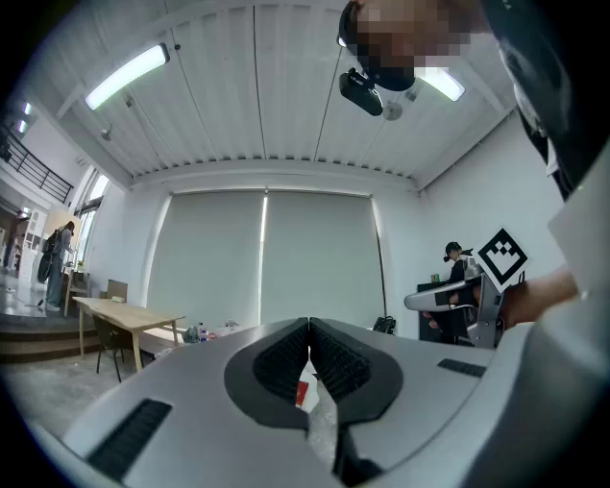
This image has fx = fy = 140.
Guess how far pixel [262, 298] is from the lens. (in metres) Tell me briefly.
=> It's roughly 1.7 meters from the lens.
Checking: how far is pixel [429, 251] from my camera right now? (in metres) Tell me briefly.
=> 1.9 meters, roughly.
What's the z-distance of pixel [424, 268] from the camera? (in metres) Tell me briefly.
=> That's 1.8 meters.
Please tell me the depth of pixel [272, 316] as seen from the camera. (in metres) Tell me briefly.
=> Roughly 1.7 meters from the viewpoint.
